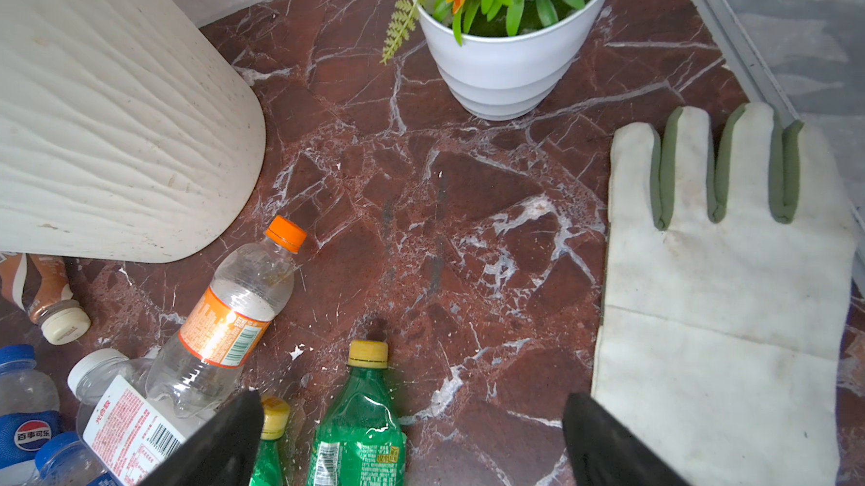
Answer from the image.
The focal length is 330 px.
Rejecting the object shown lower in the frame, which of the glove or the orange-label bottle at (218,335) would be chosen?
The glove.
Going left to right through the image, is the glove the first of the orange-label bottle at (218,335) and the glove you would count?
No.
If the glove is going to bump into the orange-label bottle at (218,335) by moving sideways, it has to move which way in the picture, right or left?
Left.
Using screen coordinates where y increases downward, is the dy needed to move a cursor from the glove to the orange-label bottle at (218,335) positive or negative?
Positive.
